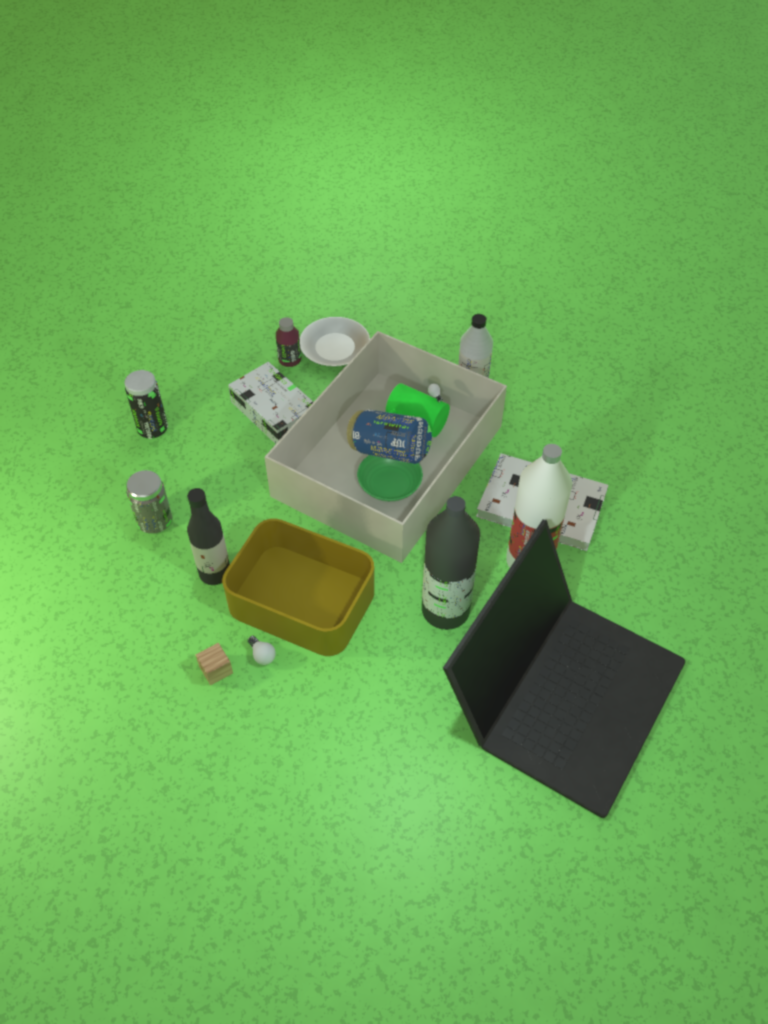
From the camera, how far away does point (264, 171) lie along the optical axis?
102.32 inches

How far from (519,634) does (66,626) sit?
79.9cm

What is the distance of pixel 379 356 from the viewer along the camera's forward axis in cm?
211.1

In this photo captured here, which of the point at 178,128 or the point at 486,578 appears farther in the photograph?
the point at 178,128

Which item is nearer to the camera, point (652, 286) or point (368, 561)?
point (368, 561)

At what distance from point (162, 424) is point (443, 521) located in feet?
2.401

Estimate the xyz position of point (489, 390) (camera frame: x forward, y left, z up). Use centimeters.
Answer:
(200.0, -21.1, 24.3)

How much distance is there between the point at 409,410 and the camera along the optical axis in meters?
2.005

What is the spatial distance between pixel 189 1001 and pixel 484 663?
2.135 ft

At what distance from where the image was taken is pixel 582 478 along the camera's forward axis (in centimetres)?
194.9

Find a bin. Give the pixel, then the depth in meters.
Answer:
(300, 586), 1.824 meters

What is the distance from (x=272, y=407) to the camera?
2.024m

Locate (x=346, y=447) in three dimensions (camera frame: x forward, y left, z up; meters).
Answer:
(2.026, 0.076, 0.131)

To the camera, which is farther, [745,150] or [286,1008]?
[745,150]

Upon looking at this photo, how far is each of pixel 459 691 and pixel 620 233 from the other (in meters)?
1.398

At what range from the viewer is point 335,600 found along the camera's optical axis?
1806 millimetres

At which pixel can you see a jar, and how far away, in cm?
(146, 404), 195.7 cm

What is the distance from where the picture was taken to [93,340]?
7.273 feet

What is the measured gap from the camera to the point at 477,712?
1.596 m
